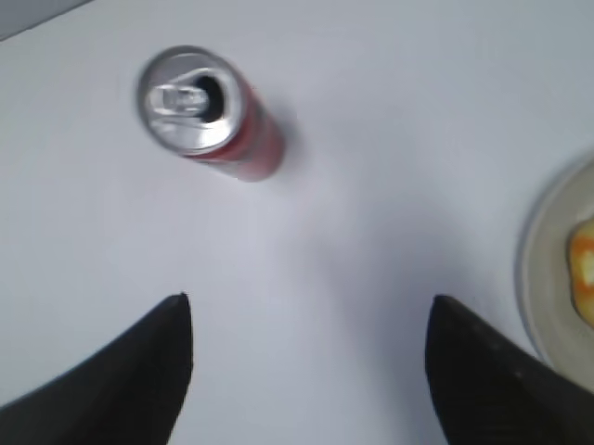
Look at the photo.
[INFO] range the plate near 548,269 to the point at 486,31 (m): 0.17
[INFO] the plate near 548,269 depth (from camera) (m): 0.31
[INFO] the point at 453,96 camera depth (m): 0.33
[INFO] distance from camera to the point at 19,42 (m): 0.34
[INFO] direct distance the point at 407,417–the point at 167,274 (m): 0.20
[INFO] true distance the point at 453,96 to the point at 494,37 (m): 0.05
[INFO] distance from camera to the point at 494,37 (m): 0.33
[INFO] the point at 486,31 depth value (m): 0.33
